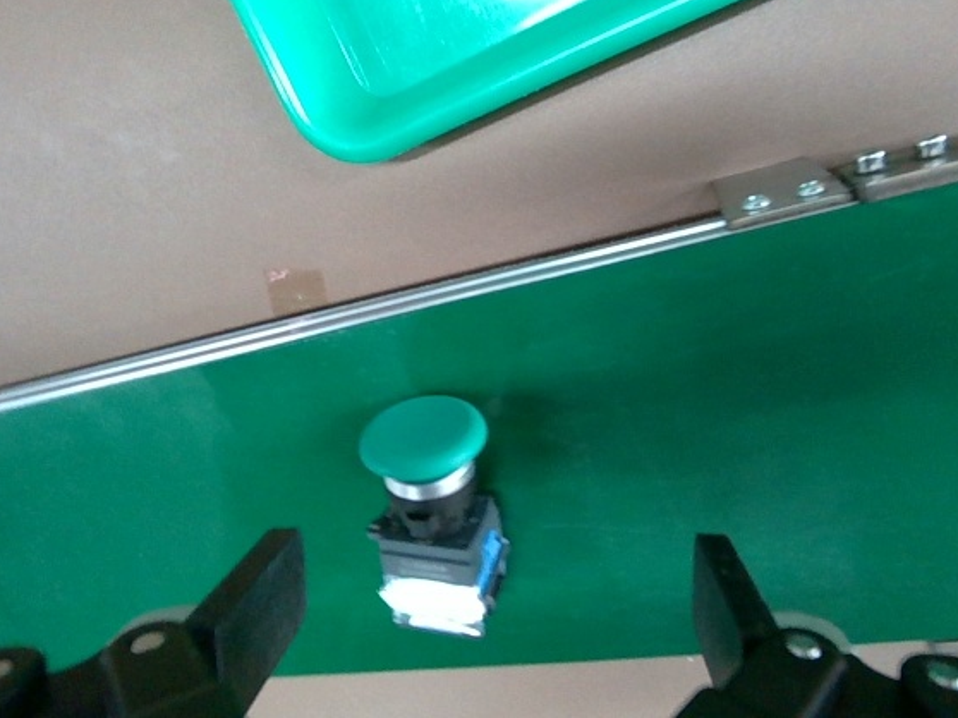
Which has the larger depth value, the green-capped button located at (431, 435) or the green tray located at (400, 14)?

The green tray sits farther back.

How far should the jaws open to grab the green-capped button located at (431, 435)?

About 3.8 cm.

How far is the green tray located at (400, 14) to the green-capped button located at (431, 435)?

roughly 15.5 cm

